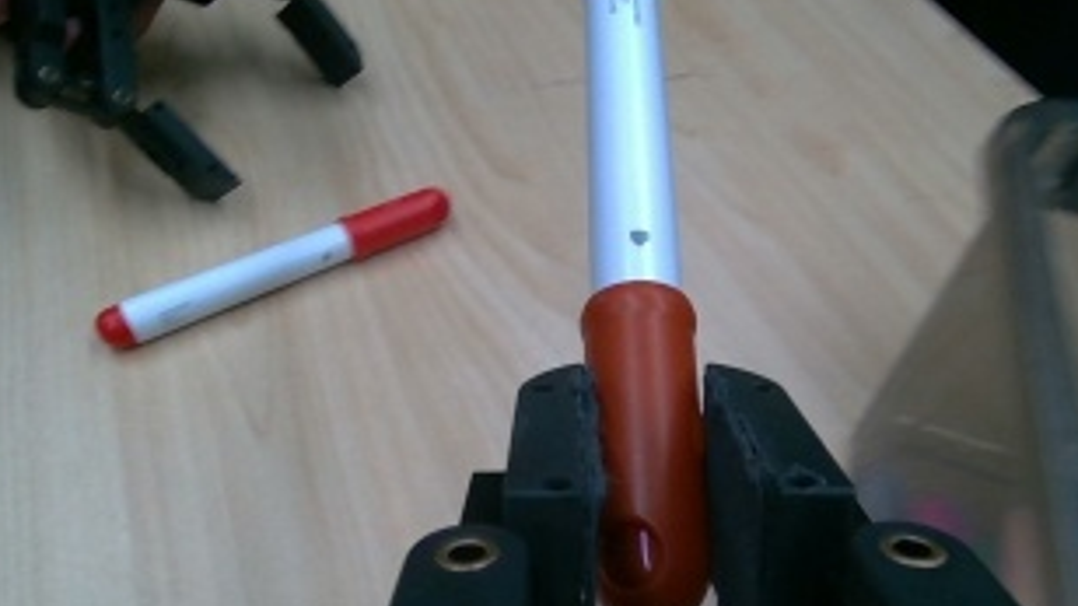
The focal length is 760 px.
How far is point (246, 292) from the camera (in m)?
0.272
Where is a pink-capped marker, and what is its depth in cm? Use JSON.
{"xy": [365, 232], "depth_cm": 29.3}
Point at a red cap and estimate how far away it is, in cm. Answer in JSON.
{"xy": [411, 215], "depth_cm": 30.1}
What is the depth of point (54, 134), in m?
0.315
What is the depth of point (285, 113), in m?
0.347
